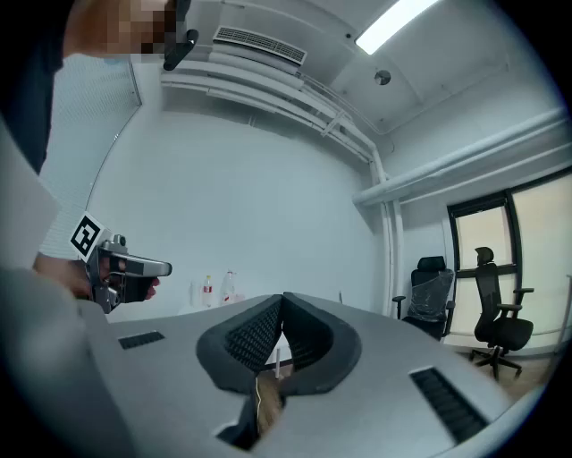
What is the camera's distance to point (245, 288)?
105.8 cm

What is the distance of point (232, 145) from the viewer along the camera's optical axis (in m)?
1.249

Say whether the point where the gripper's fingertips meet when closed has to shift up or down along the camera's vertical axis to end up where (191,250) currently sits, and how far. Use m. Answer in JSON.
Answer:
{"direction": "down", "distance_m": 0.136}

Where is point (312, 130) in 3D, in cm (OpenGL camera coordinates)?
(42.3, 153.0, -186.3)

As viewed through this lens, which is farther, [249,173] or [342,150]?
[342,150]

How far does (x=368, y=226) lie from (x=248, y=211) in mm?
1858

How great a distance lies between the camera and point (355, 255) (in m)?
1.719

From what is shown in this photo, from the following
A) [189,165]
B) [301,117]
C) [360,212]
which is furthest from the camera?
[360,212]

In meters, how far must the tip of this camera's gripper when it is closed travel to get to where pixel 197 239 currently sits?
1.116

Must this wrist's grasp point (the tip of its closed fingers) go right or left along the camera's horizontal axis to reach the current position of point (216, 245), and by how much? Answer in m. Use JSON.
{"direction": "left", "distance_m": 0.559}

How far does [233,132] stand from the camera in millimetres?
1278

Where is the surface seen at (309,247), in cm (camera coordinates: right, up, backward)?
(25.5, -22.6, -141.5)

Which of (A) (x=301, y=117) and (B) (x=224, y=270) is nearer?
(B) (x=224, y=270)

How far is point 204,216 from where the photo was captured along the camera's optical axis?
3.370ft

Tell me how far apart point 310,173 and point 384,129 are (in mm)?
1664

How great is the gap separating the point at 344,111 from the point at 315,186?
988mm

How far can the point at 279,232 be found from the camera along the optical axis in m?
1.294

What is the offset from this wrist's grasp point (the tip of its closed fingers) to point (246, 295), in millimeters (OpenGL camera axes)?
(-329, -536, -939)

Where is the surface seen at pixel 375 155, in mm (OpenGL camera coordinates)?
(1289, 1018, -1591)

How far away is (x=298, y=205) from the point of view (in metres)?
1.449

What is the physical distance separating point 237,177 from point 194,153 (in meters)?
0.503

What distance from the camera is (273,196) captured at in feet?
4.402

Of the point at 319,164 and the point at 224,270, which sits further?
the point at 319,164

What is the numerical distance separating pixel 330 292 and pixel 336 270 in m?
0.265

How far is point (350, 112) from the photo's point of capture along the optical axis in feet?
5.096

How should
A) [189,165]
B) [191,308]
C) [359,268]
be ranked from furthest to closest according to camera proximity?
[359,268]
[189,165]
[191,308]

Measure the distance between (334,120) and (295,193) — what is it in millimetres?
1057
